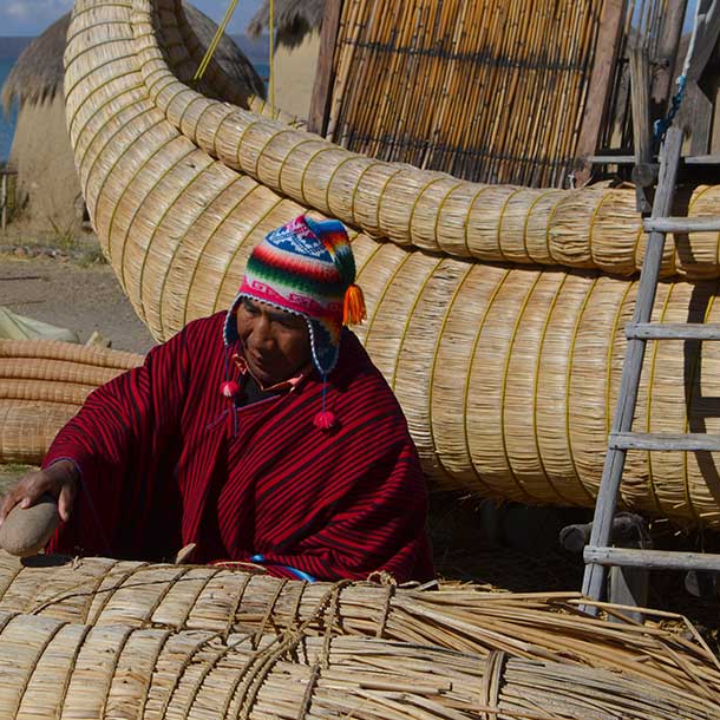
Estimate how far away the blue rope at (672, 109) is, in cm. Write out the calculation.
Edges: (686, 80), (653, 142)
Actual span ≈ 21.1 cm
Span in the image = √((686 − 653)² + (142 − 80)²) = 70 px
Focal length ≈ 1350 px
Depth = focal length × actual span ÷ span in the image = 1350 × 21.1 ÷ 70 = 406.9 cm
